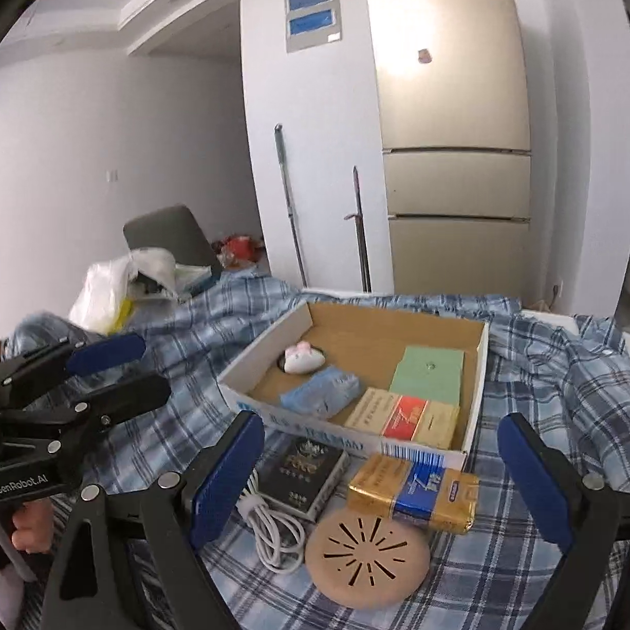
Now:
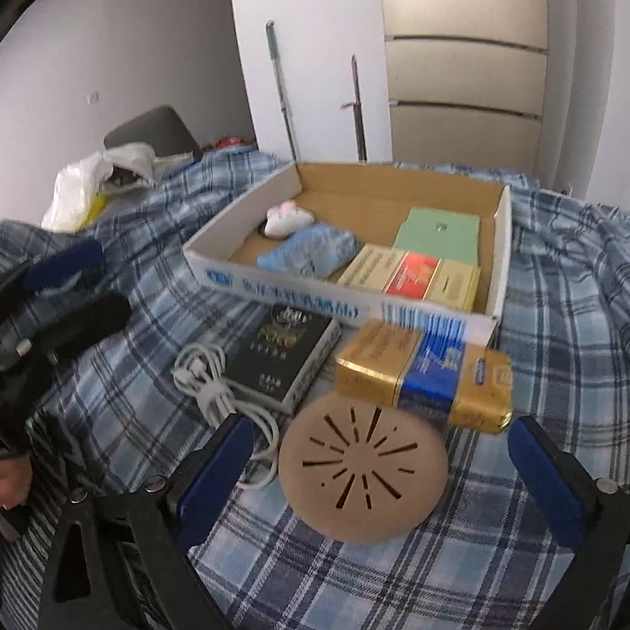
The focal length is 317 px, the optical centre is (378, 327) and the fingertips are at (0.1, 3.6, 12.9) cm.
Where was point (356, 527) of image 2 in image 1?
[363, 598]
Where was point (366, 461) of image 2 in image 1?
[370, 554]
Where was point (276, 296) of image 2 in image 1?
[297, 430]
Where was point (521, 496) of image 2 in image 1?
[488, 576]
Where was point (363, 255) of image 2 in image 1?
[366, 398]
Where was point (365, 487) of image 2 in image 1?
[369, 571]
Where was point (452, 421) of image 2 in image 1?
[431, 527]
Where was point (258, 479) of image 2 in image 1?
[287, 566]
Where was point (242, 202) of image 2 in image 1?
[264, 340]
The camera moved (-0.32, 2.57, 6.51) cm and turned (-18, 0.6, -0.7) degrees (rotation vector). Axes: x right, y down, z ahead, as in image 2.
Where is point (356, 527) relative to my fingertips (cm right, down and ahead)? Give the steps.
In image 1: (363, 598)
Lens distortion: too large to triangulate
Depth ≈ 11.6 cm
Right of the camera ≈ -0.9 cm
Down from the camera ≈ 8.6 cm
From the fingertips = (right, down, depth) - fingertips = (-0.9, 8.6, 11.6) - (0.1, 3.6, 12.9) = (-1.0, 5.0, -1.3) cm
Would closing now pinch that exact spot? no
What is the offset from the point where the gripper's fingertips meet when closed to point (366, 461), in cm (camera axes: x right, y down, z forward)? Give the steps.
In image 1: (370, 554)
Lens distortion: too large to triangulate
Depth ≈ 13.6 cm
Right of the camera ≈ -0.5 cm
Down from the camera ≈ 6.1 cm
From the fingertips = (right, down, depth) - fingertips = (-0.5, 6.1, 13.6) - (0.1, 3.6, 12.9) = (-0.6, 2.5, 0.7) cm
Would closing now pinch that exact spot? no
